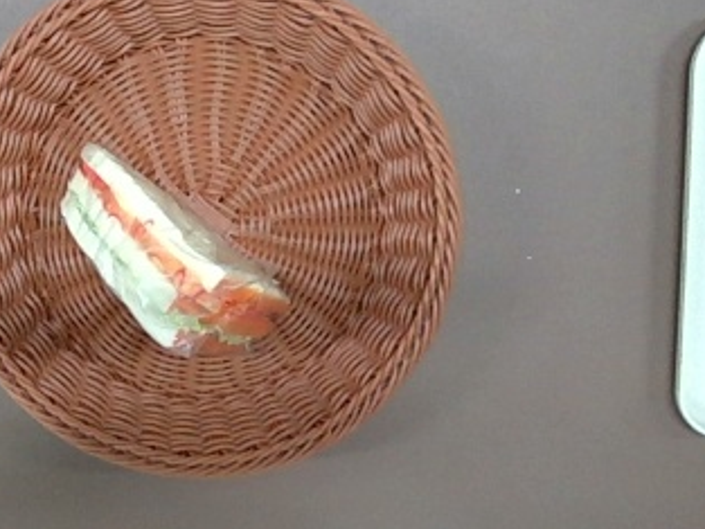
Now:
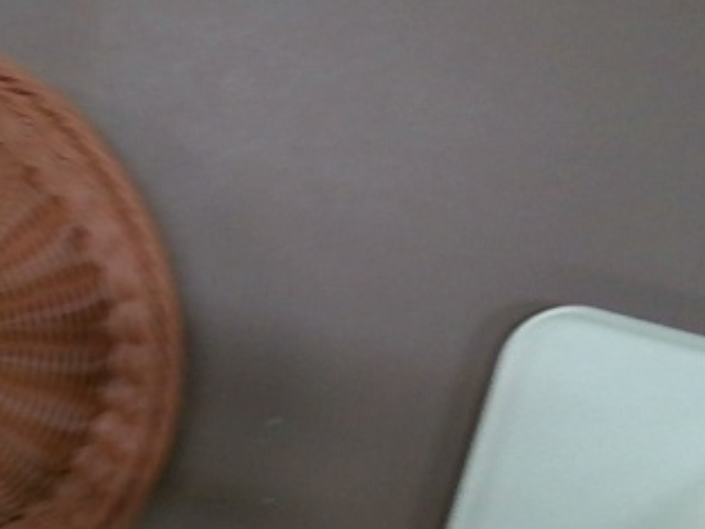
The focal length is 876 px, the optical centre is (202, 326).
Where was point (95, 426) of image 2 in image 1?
[385, 237]
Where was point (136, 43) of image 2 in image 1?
out of view
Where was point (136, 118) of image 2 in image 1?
out of view
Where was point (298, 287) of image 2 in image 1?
[508, 73]
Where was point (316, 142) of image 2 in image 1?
out of view
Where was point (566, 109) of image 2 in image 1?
out of view
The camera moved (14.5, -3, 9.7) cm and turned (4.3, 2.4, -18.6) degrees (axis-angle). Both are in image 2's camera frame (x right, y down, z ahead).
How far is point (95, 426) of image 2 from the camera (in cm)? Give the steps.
Same point in image 1: (385, 237)
Lens distortion: small
With the camera's turn undone = (385, 237) rotated by (-4.3, -2.4, 18.6) degrees = (355, 359)
Parallax in x = 355 - 95 = 260 px
Pixels from centre = 355 - 202 = 153 px
Depth = (focal length × move right - pixels from centre × move ahead) / parallax = (876 × 14.5 - 153 × 9.7) / 260 = (12702 - 1484.1) / 260 = 11217.9 / 260 = 43.1 cm
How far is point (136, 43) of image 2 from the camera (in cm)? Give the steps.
Same point in image 1: out of view, so can't triangulate
Depth ≈ 42.6 cm
